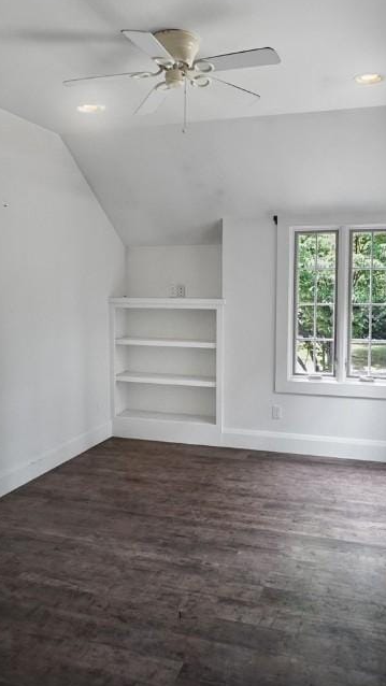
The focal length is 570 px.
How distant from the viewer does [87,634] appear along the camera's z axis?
239 cm

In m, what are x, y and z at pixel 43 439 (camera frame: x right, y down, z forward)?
(-1.15, 0.74, 4.41)

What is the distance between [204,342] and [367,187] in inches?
76.8

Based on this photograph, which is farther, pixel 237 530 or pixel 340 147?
pixel 340 147

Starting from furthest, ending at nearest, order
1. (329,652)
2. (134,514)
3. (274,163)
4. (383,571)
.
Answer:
(274,163), (134,514), (383,571), (329,652)

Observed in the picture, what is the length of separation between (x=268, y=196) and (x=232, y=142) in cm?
63

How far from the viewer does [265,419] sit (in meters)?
5.10

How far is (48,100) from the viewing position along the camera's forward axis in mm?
3562

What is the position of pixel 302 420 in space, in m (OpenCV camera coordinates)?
(0.96, 0.68, 4.99)

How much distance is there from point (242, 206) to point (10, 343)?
2.26 metres

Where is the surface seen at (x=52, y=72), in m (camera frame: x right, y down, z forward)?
(-0.77, -1.49, 3.09)

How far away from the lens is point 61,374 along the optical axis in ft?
15.2

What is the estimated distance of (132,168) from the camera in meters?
4.70

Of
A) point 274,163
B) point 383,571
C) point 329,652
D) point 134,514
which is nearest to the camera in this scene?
point 329,652

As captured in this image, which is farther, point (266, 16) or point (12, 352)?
point (12, 352)

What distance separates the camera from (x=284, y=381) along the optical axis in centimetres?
498

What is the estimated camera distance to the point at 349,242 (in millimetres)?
4808

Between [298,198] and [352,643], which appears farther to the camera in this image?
[298,198]

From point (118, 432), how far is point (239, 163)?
273cm

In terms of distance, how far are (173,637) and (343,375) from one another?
300cm

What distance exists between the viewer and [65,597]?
2667 millimetres

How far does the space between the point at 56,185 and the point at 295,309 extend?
2275 millimetres

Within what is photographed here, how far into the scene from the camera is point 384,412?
4.76 metres
